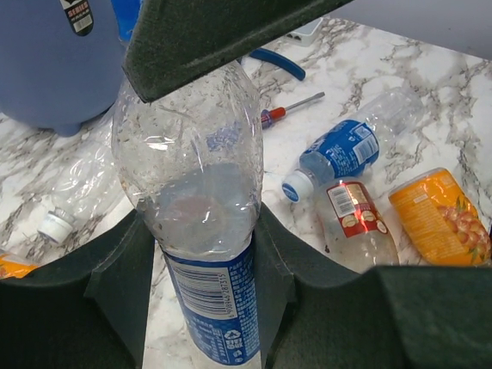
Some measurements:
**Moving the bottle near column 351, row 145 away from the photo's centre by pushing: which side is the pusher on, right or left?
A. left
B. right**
A. left

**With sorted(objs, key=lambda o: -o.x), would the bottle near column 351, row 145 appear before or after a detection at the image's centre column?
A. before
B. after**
A. before

